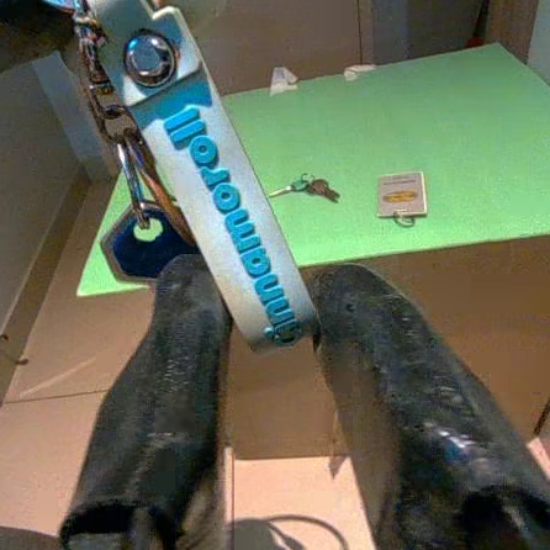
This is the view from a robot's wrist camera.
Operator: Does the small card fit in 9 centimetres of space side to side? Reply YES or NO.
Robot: YES
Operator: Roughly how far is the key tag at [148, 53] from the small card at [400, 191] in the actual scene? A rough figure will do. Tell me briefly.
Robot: Looks like 51 centimetres.
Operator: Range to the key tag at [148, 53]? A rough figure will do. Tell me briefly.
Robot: I'd estimate 8 centimetres.
